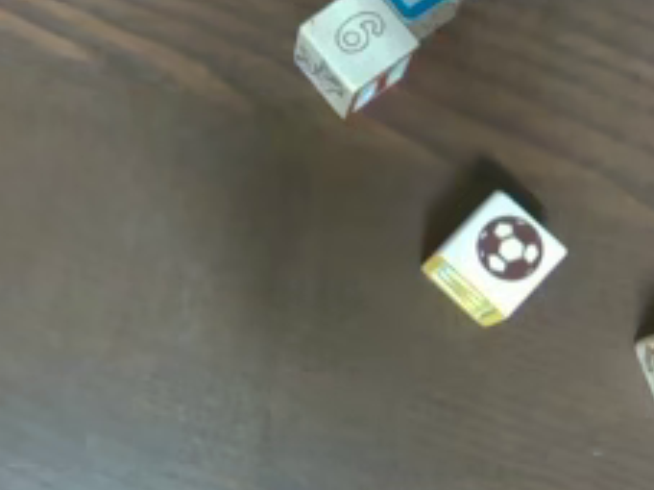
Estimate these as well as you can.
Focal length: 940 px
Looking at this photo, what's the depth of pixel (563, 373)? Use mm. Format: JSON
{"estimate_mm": 341}
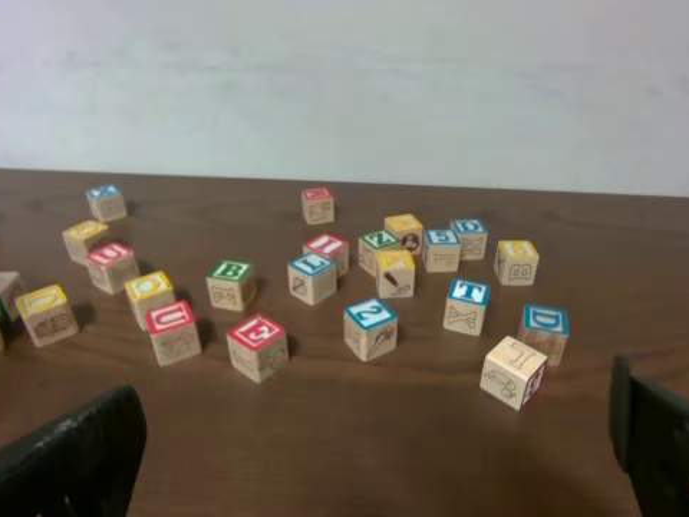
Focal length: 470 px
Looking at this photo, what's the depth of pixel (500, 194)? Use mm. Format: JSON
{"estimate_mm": 589}
